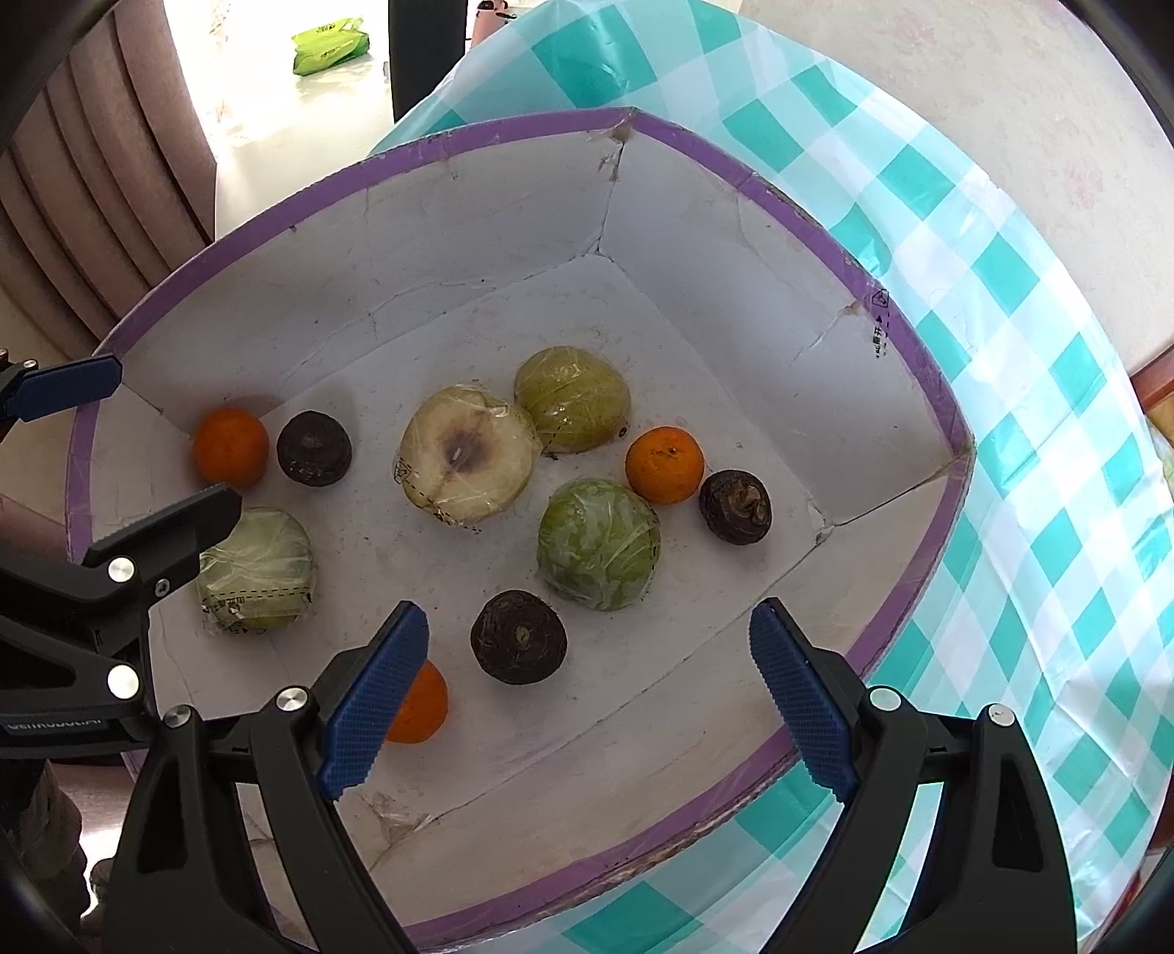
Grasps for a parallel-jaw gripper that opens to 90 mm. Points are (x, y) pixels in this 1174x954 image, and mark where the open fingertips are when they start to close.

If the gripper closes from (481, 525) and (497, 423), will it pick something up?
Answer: No

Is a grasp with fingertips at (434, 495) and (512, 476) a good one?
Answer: No

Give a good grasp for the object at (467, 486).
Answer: [[395, 449], [540, 511]]

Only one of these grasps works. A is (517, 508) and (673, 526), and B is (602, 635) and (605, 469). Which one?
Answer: B

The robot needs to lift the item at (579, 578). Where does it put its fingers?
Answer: [[517, 542], [668, 550]]

